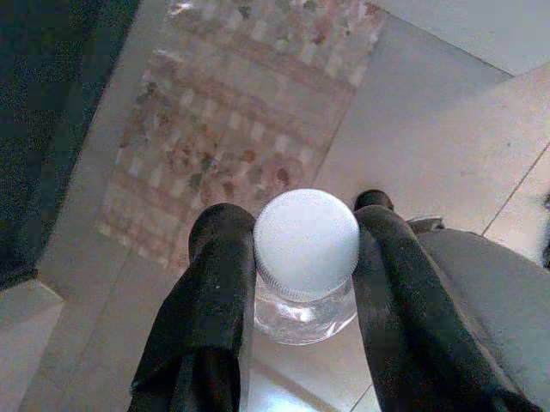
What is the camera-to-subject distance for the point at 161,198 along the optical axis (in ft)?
2.404

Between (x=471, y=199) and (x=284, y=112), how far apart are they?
1.230 ft

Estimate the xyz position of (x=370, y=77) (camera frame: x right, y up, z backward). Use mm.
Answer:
(161, 227, -625)

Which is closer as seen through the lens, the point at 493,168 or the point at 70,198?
the point at 493,168

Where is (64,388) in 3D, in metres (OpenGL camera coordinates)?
(-0.543, -0.460, -0.871)

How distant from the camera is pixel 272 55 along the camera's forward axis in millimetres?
648

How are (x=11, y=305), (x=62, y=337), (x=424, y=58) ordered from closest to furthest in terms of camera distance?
(x=424, y=58)
(x=11, y=305)
(x=62, y=337)

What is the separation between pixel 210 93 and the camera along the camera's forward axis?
67.9cm

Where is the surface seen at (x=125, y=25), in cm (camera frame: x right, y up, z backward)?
(-29.7, 34.3, -66.4)

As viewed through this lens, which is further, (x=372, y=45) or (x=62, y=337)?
(x=62, y=337)

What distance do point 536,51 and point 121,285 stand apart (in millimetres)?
877

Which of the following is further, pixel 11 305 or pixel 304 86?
pixel 11 305

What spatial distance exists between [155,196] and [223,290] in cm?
71.7

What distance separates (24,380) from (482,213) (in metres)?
1.086

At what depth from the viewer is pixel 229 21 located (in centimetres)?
65.1

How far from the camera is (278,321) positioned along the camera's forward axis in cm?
11.1

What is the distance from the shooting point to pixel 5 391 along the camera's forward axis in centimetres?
79.8

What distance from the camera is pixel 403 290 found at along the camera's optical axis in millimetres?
65

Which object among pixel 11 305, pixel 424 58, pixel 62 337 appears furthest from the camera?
pixel 62 337

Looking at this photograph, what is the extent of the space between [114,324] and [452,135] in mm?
821

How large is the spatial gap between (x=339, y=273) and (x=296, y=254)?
0.039ft

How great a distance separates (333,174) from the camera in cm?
66.2

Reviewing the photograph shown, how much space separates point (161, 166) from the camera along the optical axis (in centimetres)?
72.1
